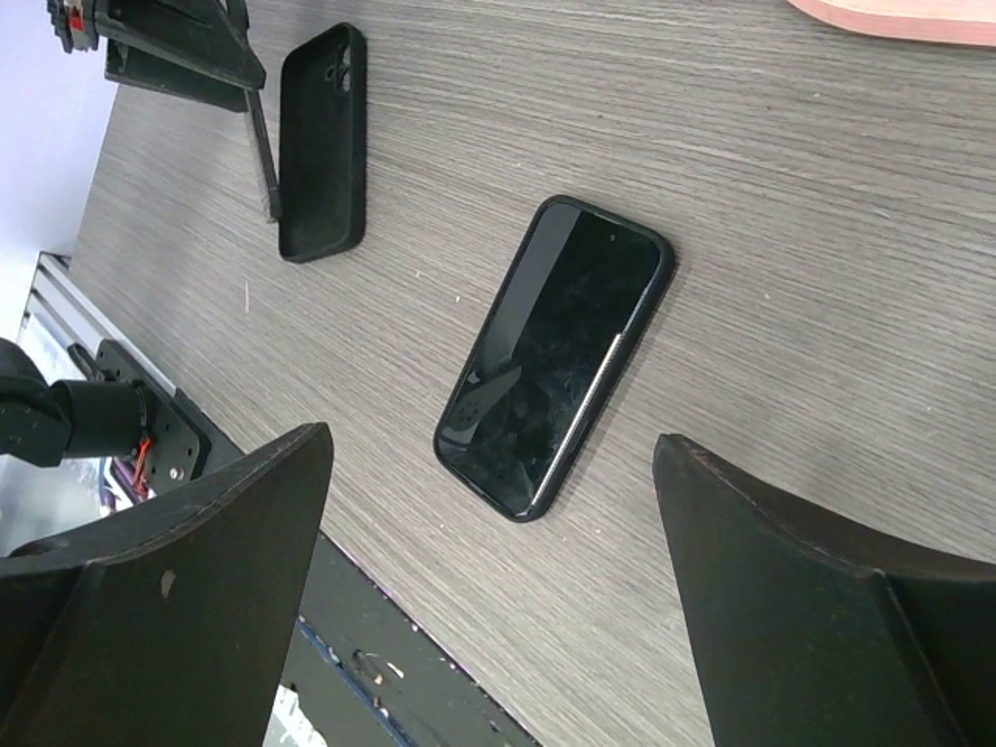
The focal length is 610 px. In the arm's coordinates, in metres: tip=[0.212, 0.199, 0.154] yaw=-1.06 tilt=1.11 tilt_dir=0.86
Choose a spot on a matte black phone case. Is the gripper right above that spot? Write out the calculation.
Matte black phone case: pixel (322, 77)
Going straight down, the gripper lands at: (677, 449)
Gap right in the image ≈ -0.228 m
Gap up in the image ≈ 0.247 m
Image right, in the arm's axes = (cos(yaw), sin(yaw)) = (cos(-1.06), sin(-1.06)) = (0.489, -0.872)
Image up, in the arm's axes = (-sin(yaw), cos(yaw)) = (0.872, 0.489)
Move = gap right × image right + gap up × image up = -0.228 × (0.489, -0.872) + 0.247 × (0.872, 0.489) = (0.104, 0.320) m
Goal = tip + move = (0.212, 0.199) + (0.104, 0.320) = (0.316, 0.519) m
Length of the move = √(0.104² + 0.320²) = 0.336 m
Lined up (within 0.02 m)? 0.336 ≥ 0.02, so no
